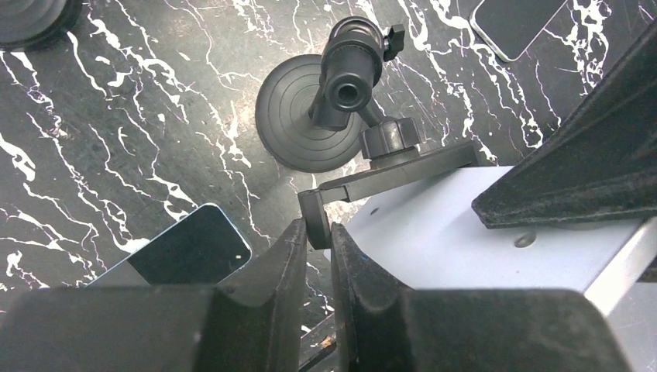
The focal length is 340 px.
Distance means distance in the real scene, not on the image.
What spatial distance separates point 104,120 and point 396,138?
273mm

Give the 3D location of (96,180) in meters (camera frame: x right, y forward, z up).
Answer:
(-0.205, 0.302, 0.008)

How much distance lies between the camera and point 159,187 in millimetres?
313

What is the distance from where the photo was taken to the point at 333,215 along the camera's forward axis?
34.6 cm

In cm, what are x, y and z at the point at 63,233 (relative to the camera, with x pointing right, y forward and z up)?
(-23.4, 30.2, -4.0)

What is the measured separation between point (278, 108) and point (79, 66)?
17.7cm

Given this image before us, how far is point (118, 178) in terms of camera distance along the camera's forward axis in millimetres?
305

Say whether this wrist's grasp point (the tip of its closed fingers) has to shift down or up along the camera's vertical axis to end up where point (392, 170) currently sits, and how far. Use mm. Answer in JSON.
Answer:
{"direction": "up", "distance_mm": 26}

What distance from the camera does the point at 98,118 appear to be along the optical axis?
0.977 feet

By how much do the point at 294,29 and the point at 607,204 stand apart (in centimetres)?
31.0

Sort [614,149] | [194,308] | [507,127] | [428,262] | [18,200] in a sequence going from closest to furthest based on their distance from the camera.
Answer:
[194,308]
[614,149]
[428,262]
[18,200]
[507,127]

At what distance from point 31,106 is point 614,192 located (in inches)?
15.27

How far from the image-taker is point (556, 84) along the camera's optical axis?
0.378 meters

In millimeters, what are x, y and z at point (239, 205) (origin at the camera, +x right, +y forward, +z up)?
(-81, 328, -16)

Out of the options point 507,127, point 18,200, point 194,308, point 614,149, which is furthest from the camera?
point 507,127

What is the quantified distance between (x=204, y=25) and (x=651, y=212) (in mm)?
335

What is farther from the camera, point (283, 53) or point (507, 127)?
point (507, 127)

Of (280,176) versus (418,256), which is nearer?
(418,256)

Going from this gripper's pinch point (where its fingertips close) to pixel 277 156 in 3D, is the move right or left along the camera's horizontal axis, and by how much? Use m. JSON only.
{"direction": "left", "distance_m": 0.041}

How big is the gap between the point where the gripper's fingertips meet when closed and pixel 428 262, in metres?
0.054

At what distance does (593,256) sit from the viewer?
70 millimetres

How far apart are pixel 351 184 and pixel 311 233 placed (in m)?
0.025

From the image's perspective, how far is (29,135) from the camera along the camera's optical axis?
0.289m

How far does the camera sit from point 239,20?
31.1 centimetres

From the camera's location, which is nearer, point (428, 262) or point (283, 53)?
point (428, 262)

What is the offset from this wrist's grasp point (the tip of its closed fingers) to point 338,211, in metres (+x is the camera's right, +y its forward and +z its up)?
(0.019, 0.197, -0.005)

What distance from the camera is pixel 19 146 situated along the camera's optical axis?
0.289 meters
